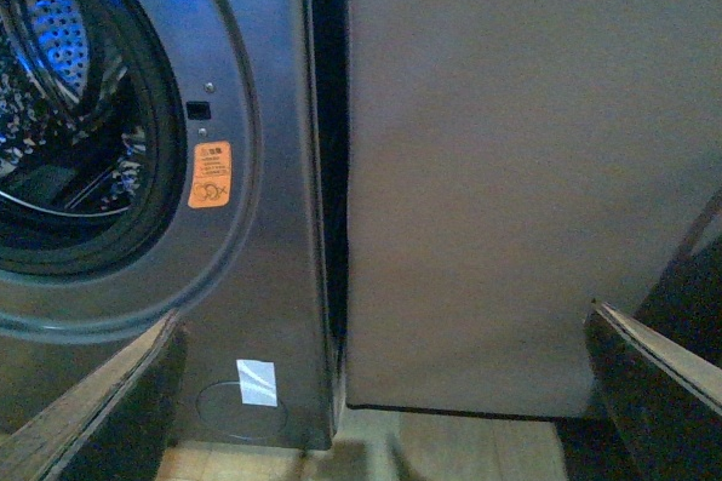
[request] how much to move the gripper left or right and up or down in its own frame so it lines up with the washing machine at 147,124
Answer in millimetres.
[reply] left: 162 millimetres; down: 68 millimetres
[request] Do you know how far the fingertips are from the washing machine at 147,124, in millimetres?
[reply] 346 millimetres
